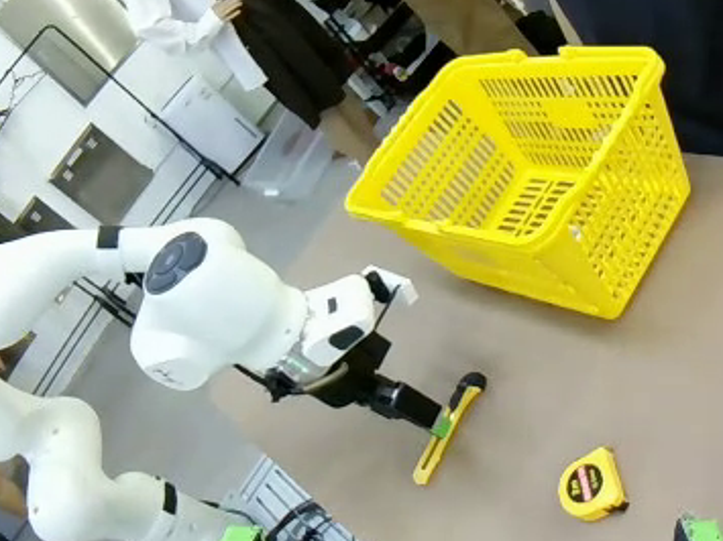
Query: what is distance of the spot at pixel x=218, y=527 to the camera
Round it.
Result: around 44 in
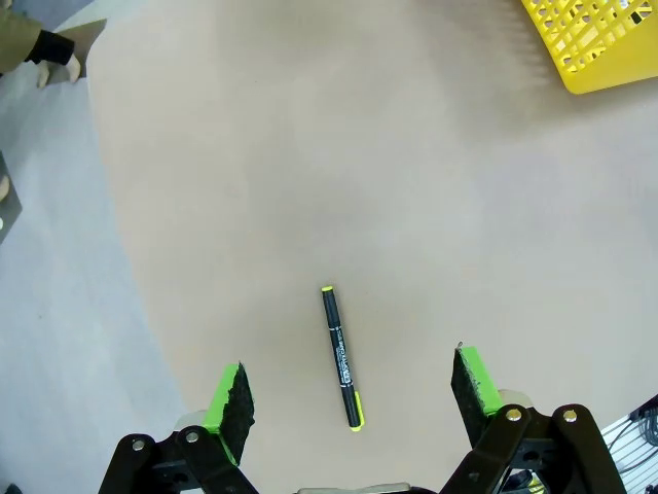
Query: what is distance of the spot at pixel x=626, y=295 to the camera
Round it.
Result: around 11 in
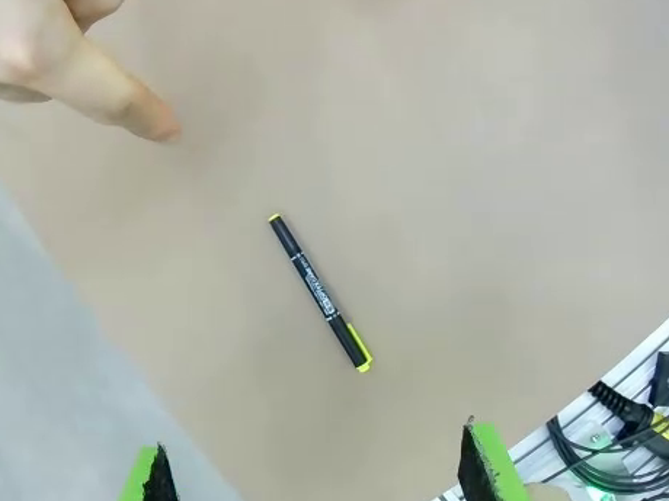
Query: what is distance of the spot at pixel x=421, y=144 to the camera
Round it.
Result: around 15 in
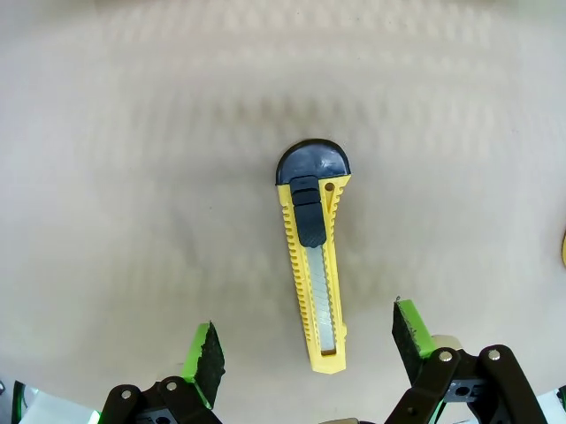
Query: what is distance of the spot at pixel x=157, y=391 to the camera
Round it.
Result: around 3 in
